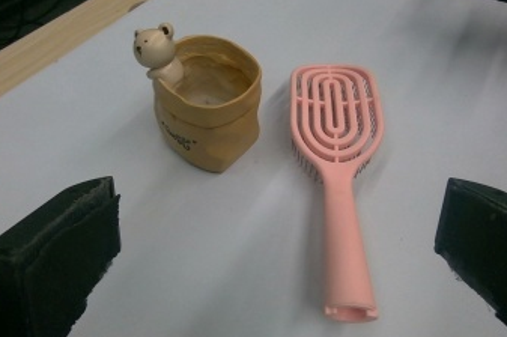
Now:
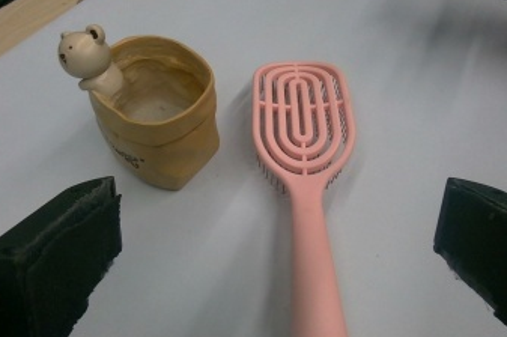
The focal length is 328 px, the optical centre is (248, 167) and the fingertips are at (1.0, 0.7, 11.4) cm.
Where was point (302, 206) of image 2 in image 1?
[334, 189]
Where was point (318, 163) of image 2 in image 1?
[348, 152]
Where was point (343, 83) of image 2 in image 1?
[373, 83]
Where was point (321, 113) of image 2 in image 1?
[352, 109]
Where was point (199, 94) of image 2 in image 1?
[246, 87]
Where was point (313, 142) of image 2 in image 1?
[345, 134]
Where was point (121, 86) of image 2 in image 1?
[181, 76]
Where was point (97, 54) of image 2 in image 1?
[166, 48]
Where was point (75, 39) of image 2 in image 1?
[149, 35]
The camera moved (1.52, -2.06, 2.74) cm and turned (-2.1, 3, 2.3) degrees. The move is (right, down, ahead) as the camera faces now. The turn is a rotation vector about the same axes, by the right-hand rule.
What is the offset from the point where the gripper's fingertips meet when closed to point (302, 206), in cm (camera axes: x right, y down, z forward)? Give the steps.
Same point in image 1: (334, 189)
Lens distortion: small
With the camera's turn undone = (334, 189) rotated by (2.1, -3, -2.3) degrees = (316, 174)
Parallax in y = 174 - 206 = -32 px
Pixels from centre = 174 - 167 = 7 px
Depth = (focal length * move down - pixels from centre * move ahead) / parallax = (328 * (-2.06) - 7 * 2.74) / (-32) = (-675.68 - 19.18) / (-32) = -694.86 / (-32) = 21.7 cm
Right of the camera = (x - centre x) * depth / focal length = (302 - 248) * 21.7 / 328 = 3.6 cm
Down from the camera = (y - centre y) * depth / focal length = (206 - 167) * 21.7 / 328 = 2.6 cm
Offset = (right, down, depth) - fingertips = (3.6, 2.6, 21.7) - (1.0, 0.7, 11.4) = (2.6, 1.9, 10.3) cm
Between the fingers? no
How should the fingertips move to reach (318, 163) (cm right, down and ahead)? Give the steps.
Same point in image 1: (348, 152)
Lens distortion: small
With the camera's turn undone = (348, 152) rotated by (2.1, -3, -2.3) degrees = (329, 137)
Parallax in y = 137 - 163 = -26 px
Pixels from centre = 137 - 167 = -30 px
Depth = (focal length * move down - pixels from centre * move ahead) / parallax = (328 * (-2.06) - (-30) * 2.74) / (-26) = (-675.68 - (-82.2)) / (-26) = -593.48 / (-26) = 22.8 cm
Right of the camera = (x - centre x) * depth / focal length = (318 - 248) * 22.8 / 328 = 4.9 cm
Down from the camera = (y - centre y) * depth / focal length = (163 - 167) * 22.8 / 328 = -0.3 cm
Offset = (right, down, depth) - fingertips = (4.9, -0.3, 22.8) - (1.0, 0.7, 11.4) = (3.9, -1.0, 11.4) cm
Between the fingers? no
